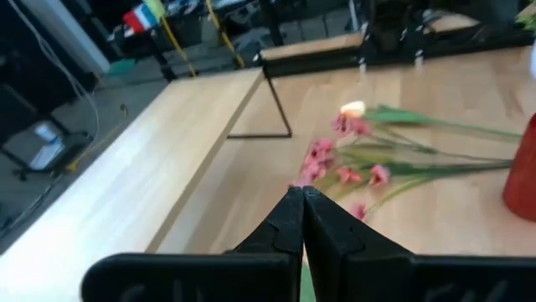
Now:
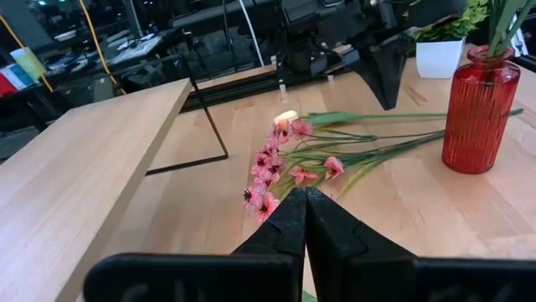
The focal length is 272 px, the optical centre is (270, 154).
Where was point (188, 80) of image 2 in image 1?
[260, 70]
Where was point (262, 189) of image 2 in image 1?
[307, 182]
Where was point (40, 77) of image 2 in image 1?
[161, 18]
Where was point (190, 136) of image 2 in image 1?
[265, 107]
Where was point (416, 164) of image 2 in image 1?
[470, 192]
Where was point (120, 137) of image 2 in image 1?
[198, 126]
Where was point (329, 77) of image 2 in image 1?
[417, 61]
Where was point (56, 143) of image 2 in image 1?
[158, 118]
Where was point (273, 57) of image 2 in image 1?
[364, 25]
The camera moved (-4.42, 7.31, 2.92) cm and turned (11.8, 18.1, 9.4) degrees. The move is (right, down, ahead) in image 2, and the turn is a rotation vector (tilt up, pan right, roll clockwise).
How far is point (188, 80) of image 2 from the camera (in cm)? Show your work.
In image 1: (260, 70)
Lens distortion: small
Corrected for the turn = (260, 70) rotated by (-11.8, -18.1, -9.4) degrees = (163, 135)
Parallax in y = 135 - 80 = 55 px
Pixels from centre = 135 - 154 = -19 px
Depth = (focal length * move down - pixels from centre * move ahead) / parallax = (272 * 7.31 - (-19) * 2.92) / 55 = (1988.32 - (-55.48)) / 55 = 2043.8 / 55 = 37.2 cm
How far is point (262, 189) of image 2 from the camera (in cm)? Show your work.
In image 1: (307, 182)
Lens distortion: small
Corrected for the turn = (307, 182) rotated by (-11.8, -18.1, -9.4) degrees = (229, 242)
Parallax in y = 242 - 189 = 53 px
Pixels from centre = 242 - 154 = 88 px
Depth = (focal length * move down - pixels from centre * move ahead) / parallax = (272 * 7.31 - 88 * 2.92) / 53 = (1988.32 - 256.96) / 53 = 1731.36 / 53 = 32.7 cm
